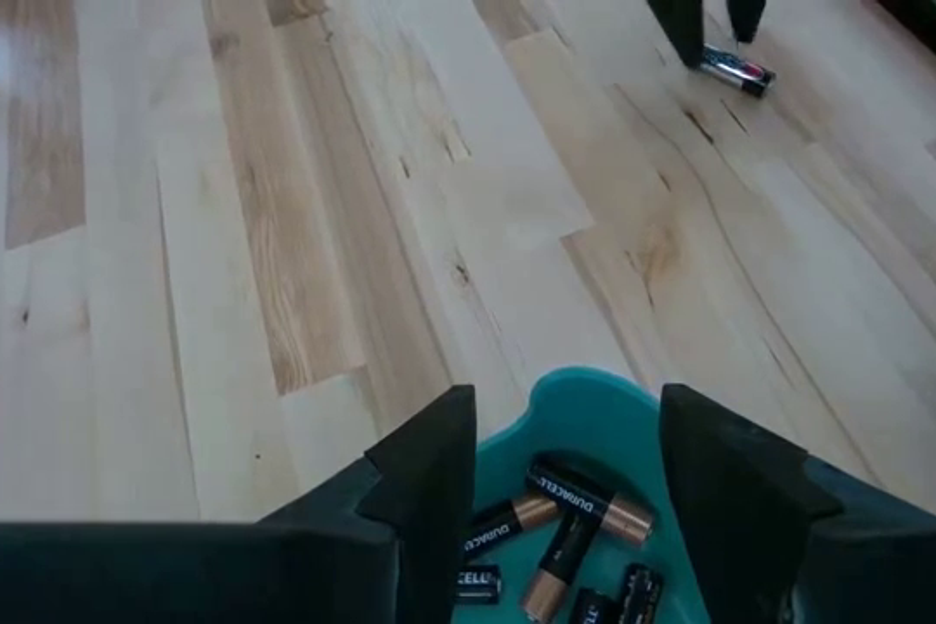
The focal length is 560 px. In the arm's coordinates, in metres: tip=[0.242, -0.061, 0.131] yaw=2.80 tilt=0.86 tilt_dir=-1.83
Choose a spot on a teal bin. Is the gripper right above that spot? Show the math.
Teal bin: at (593, 415)
Where the gripper would land: (566, 513)
Offset right in the image ≈ 0.010 m
Offset up in the image ≈ 0.025 m
Image right, in the arm's axes = (cos(yaw), sin(yaw)) = (cos(2.80), sin(2.80)) = (-0.942, 0.335)
Image up, in the arm's axes = (-sin(yaw), cos(yaw)) = (-0.335, -0.942)
Move = offset right × image right + offset up × image up = 0.010 × (-0.942, 0.335) + 0.025 × (-0.335, -0.942) = (-0.018, -0.020) m
Target = tip + move = (0.242, -0.061) + (-0.018, -0.020) = (0.224, -0.081) m
Length of the move = √((-0.018)² + (-0.020)²) = 0.027 m
Lined up (within 0.02 m)? 0.027 ≥ 0.02, so no
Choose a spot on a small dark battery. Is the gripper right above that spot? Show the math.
Small dark battery: at (477, 578)
Where the gripper would land: (566, 513)
Offset right in the image ≈ -0.034 m
Offset up in the image ≈ -0.023 m
Image right, in the arm's axes = (cos(yaw), sin(yaw)) = (cos(2.80), sin(2.80)) = (-0.942, 0.335)
Image up, in the arm's axes = (-sin(yaw), cos(yaw)) = (-0.335, -0.942)
Move = offset right × image right + offset up × image up = -0.034 × (-0.942, 0.335) + (-0.023) × (-0.335, -0.942) = (0.040, 0.010) m
Target = tip + move = (0.242, -0.061) + (0.040, 0.010) = (0.282, -0.051) m
Length of the move = √(0.040² + 0.010²) = 0.041 m
Lined up (within 0.02 m)? 0.041 ≥ 0.02, so no
